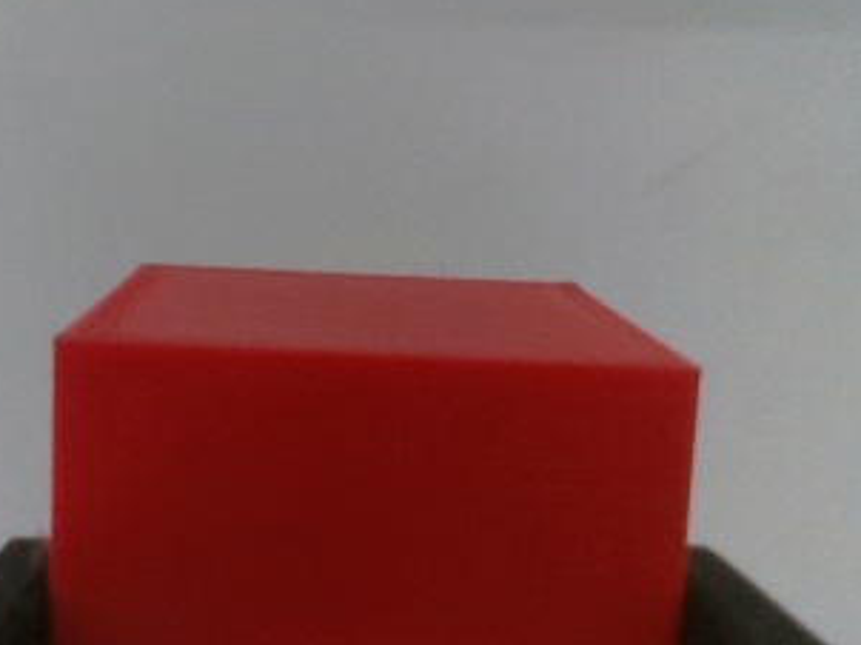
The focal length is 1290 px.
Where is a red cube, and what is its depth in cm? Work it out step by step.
Location: (369, 555)
Opposite edges: (53, 534), (686, 552)
Span in pixels = √((686 - 53)² + (552 - 534)²) = 633 px
Physical span ≈ 5.3 cm
Depth = focal length × physical span / span in pixels = 1290 × 5.3 / 633 = 10.8 cm
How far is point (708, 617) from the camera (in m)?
0.10
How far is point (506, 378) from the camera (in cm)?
10.7
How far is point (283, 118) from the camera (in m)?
0.26
